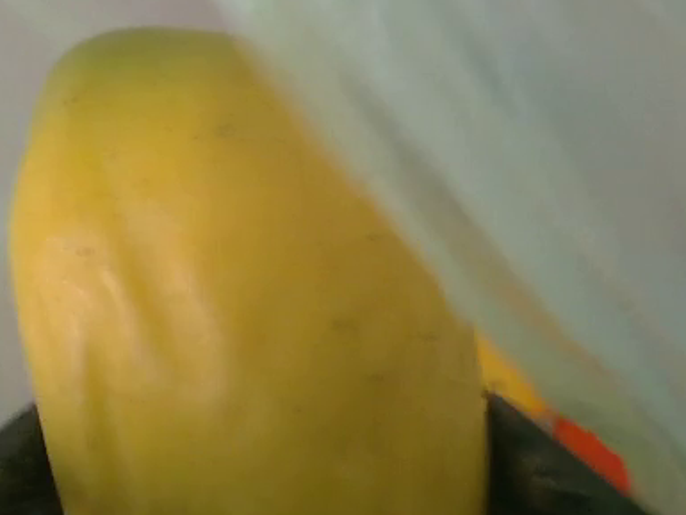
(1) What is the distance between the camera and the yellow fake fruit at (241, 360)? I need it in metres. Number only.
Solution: 0.071
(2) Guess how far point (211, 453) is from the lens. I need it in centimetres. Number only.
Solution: 7.2
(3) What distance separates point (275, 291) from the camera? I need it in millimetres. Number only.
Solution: 72
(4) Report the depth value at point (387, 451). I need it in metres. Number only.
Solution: 0.076
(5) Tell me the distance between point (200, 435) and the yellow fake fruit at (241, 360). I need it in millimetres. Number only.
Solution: 9
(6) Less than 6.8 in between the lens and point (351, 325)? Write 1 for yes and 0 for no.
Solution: 1
